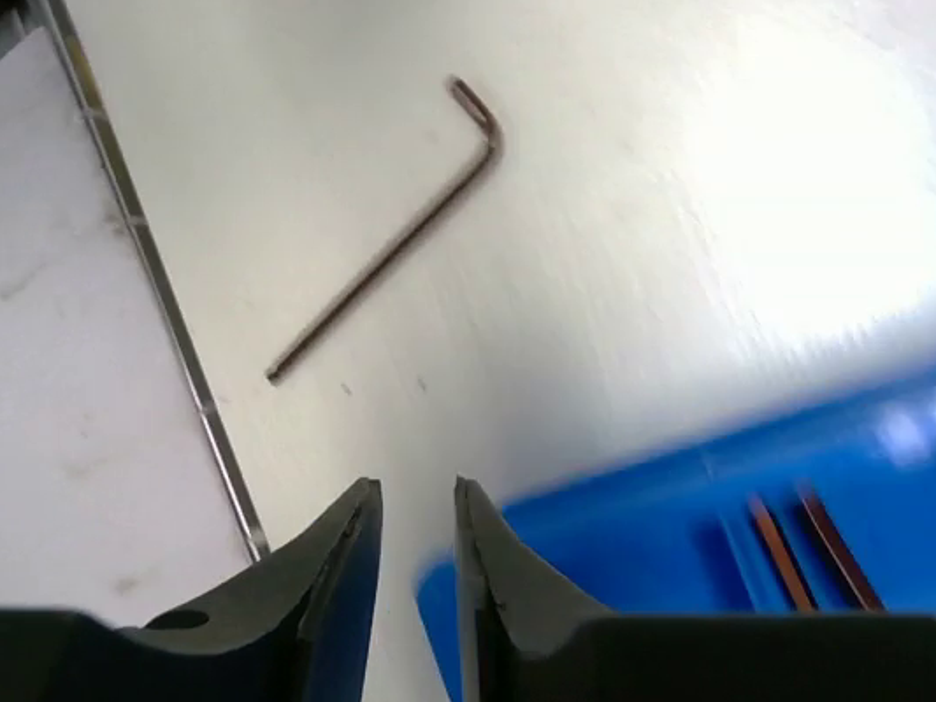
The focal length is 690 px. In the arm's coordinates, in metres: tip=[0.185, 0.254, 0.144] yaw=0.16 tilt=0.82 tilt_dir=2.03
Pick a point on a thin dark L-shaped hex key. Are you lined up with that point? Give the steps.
Thin dark L-shaped hex key: at (408, 236)
Going straight down, the gripper lands at: (533, 423)
Gap right in the picture ≈ -0.053 m
Gap up in the picture ≈ 0.074 m
Picture right, in the arm's axes = (cos(yaw), sin(yaw)) = (cos(0.16), sin(0.16)) = (0.987, 0.159)
Picture up, in the arm's axes = (-sin(yaw), cos(yaw)) = (-0.159, 0.987)
Move = gap right × picture right + gap up × picture up = -0.053 × (0.987, 0.159) + 0.074 × (-0.159, 0.987) = (-0.064, 0.065) m
Target = tip + move = (0.185, 0.254) + (-0.064, 0.065) = (0.121, 0.319) m
Length of the move = √((-0.064)² + 0.065²) = 0.091 m
Lined up (within 0.02 m)? 0.091 ≥ 0.02, so no
